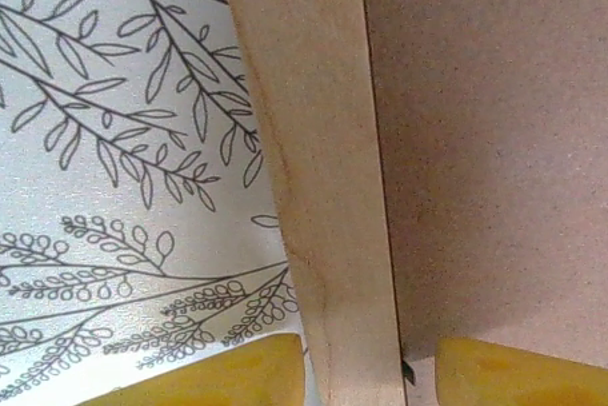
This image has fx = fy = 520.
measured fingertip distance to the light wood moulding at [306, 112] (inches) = 1.9
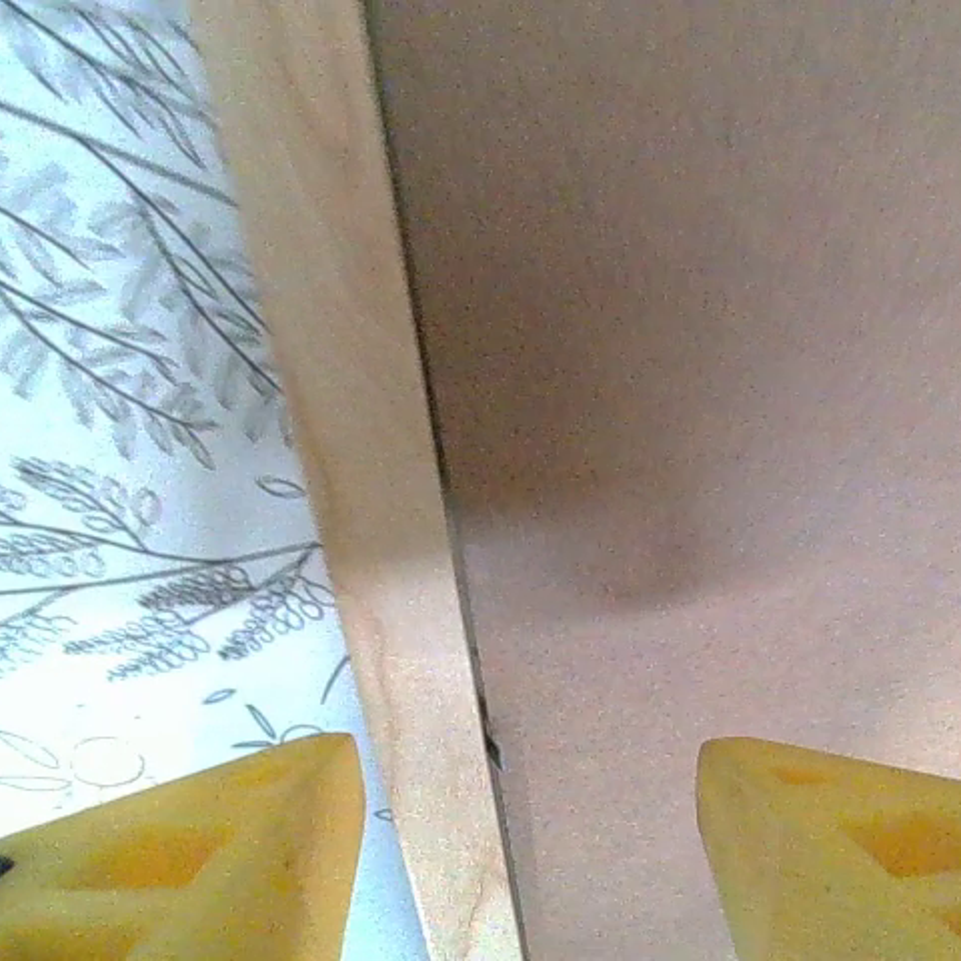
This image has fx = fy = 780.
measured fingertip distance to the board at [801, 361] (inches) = 2.3
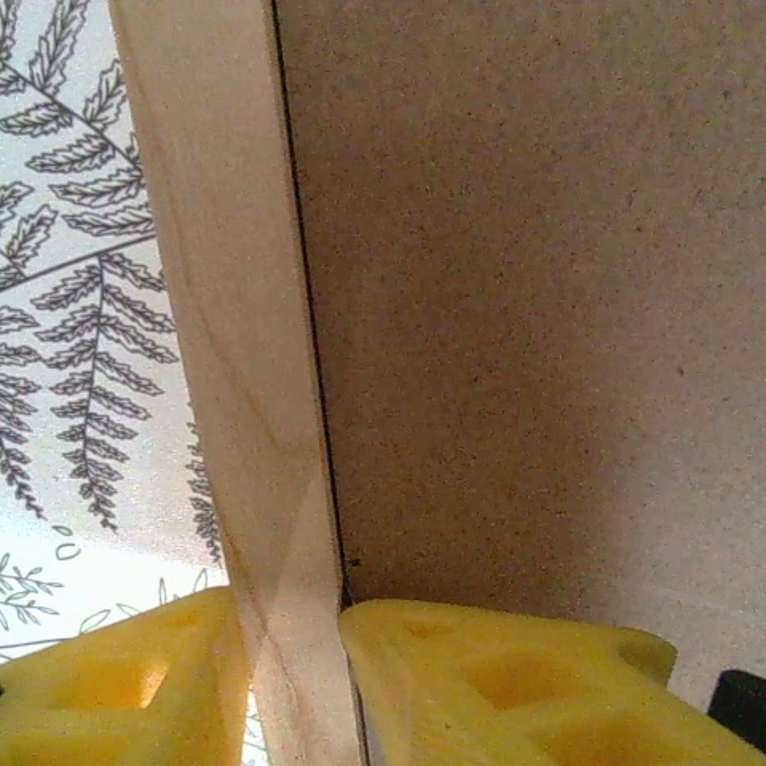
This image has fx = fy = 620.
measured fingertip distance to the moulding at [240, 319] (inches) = 1.9
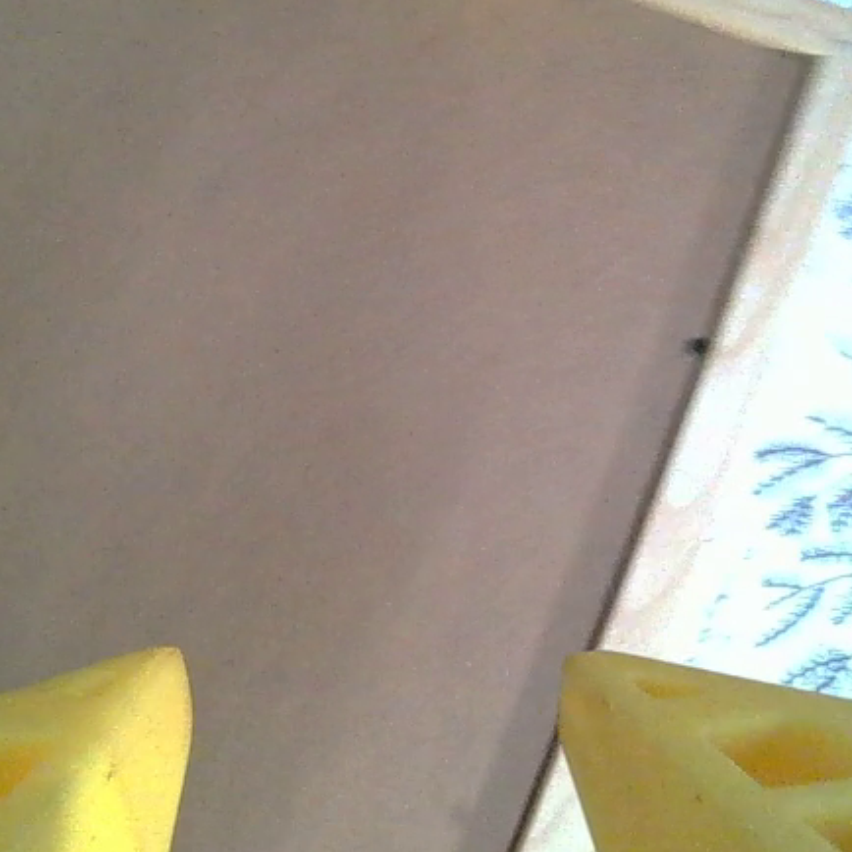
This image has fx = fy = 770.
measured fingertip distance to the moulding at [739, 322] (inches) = 6.5
